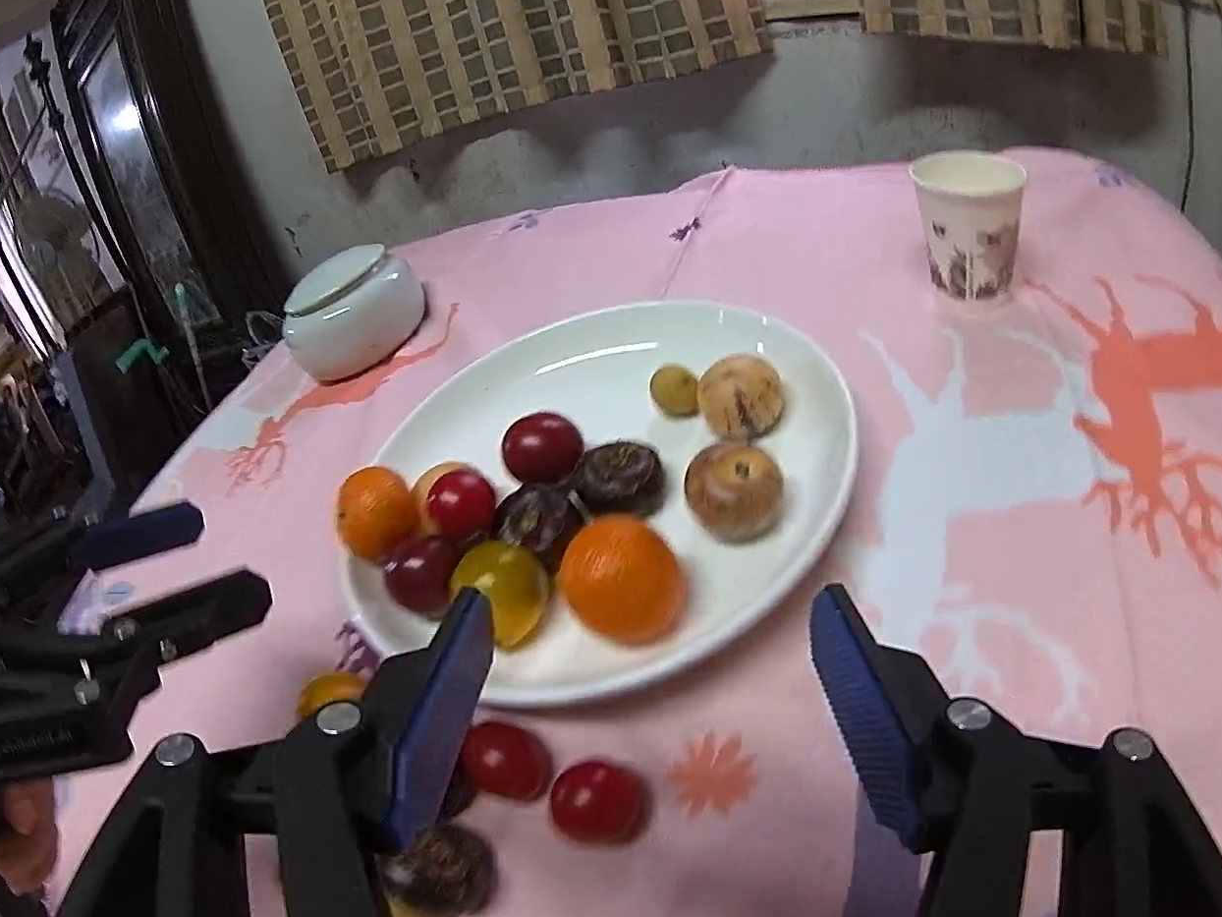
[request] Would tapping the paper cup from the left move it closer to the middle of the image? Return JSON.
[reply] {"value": "no"}
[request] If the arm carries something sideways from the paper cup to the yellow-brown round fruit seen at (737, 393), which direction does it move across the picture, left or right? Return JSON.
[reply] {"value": "left"}
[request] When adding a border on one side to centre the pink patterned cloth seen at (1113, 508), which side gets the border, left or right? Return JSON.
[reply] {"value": "right"}
